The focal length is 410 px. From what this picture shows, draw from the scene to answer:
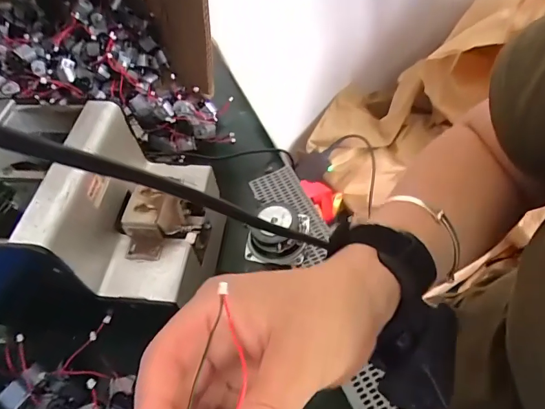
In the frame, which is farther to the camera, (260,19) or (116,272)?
(260,19)

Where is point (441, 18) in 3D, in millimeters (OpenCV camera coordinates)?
(462, -509, 1116)

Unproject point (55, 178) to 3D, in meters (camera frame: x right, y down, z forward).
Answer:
(-0.133, -0.016, 0.250)

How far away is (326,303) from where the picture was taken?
170 mm

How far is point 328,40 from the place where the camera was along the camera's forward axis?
1.159 meters

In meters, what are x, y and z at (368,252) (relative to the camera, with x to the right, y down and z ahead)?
(0.048, 0.024, 0.206)

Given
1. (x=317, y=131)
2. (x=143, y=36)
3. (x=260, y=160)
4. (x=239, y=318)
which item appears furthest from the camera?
(x=317, y=131)

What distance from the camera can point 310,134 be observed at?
99.2cm

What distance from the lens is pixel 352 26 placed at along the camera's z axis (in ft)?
3.600

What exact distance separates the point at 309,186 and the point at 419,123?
336mm

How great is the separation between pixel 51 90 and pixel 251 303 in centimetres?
45.3

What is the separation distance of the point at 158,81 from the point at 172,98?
0.049 metres

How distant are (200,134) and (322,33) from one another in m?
0.804

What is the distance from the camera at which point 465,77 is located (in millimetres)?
778

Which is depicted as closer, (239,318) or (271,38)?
(239,318)

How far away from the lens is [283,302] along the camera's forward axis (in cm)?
16.7

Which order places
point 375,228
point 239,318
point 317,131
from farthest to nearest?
point 317,131
point 375,228
point 239,318

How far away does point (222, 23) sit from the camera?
1.183 metres

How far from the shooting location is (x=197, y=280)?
32.3 centimetres

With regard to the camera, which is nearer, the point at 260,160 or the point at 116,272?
the point at 116,272

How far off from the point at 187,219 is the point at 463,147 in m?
0.209

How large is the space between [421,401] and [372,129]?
32.87 inches

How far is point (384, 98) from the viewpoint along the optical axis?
1.050 m
